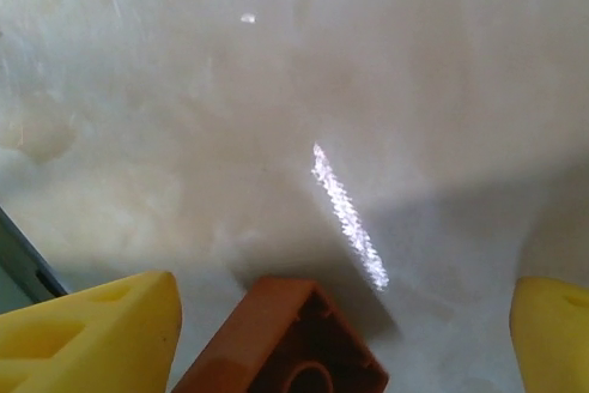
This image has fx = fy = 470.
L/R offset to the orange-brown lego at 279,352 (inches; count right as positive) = -0.4
